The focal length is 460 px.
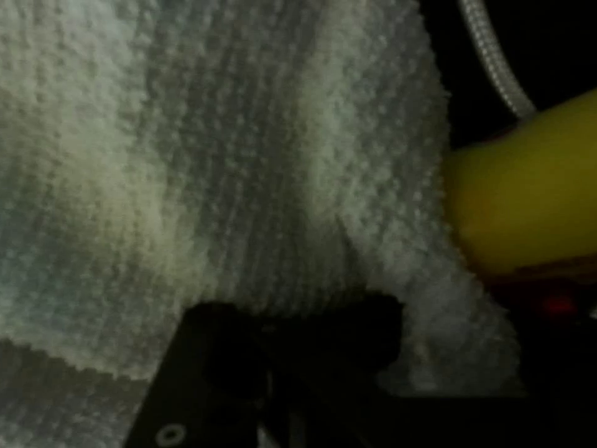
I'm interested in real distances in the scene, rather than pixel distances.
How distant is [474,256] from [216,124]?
75 millimetres

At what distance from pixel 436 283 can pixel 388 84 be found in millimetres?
53

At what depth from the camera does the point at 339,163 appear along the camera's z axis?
0.115 m

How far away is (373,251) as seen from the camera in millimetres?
121

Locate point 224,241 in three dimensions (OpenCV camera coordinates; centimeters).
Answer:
(-1.9, 0.5, 12.1)

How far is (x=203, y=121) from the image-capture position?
0.367 feet

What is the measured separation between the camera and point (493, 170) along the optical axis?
4.51 inches

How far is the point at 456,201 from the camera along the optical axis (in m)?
0.118

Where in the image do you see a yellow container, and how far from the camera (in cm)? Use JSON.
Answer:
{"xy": [563, 193], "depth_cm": 10.4}

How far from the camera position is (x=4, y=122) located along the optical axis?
4.71 inches

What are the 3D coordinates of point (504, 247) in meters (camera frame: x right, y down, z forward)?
(0.053, 0.006, 0.114)

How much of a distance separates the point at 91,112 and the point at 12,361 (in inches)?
2.87

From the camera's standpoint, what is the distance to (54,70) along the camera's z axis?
11.4cm

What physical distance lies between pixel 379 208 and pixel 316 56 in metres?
0.041

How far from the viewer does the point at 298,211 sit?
0.412 feet
